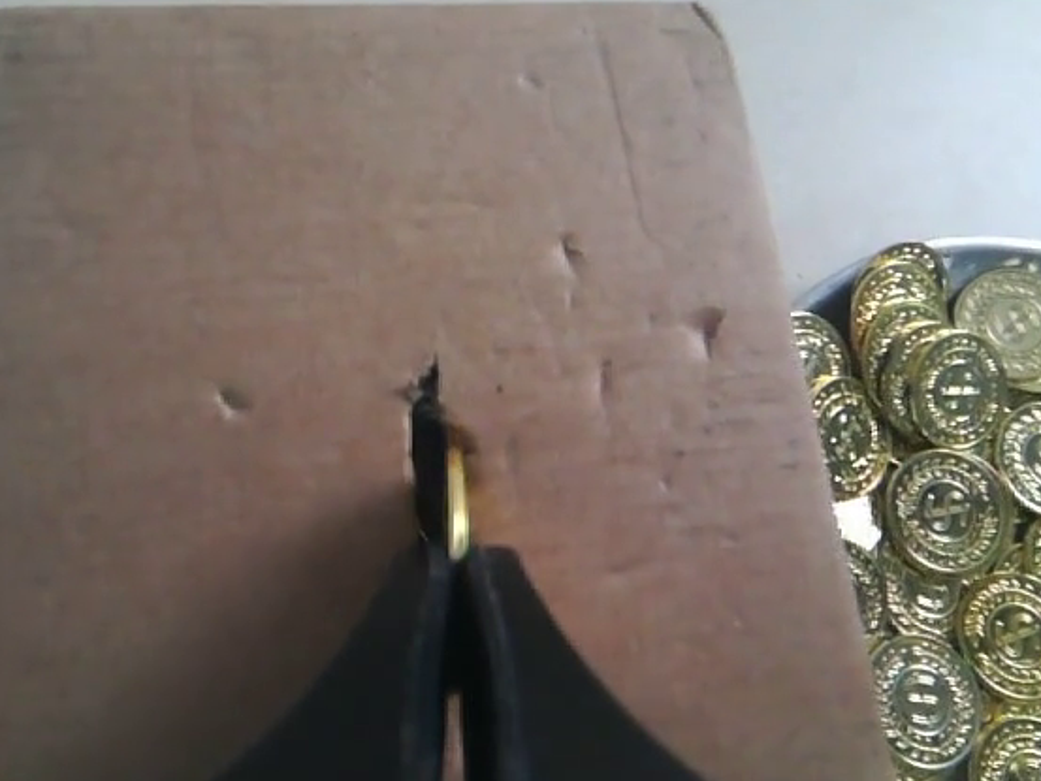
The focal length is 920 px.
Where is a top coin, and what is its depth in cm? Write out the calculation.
Pixel: (1009, 305)
Edge pixels: (1008, 270), (1008, 377)
Size in pixels = 377 − 270 = 107 px
Actual size ≈ 3.3 cm
Depth = focal length × actual size ÷ size in pixels = 920 × 3.3 ÷ 107 = 28.4 cm
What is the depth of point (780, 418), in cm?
15.6
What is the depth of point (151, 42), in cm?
16.0
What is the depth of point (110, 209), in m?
0.150
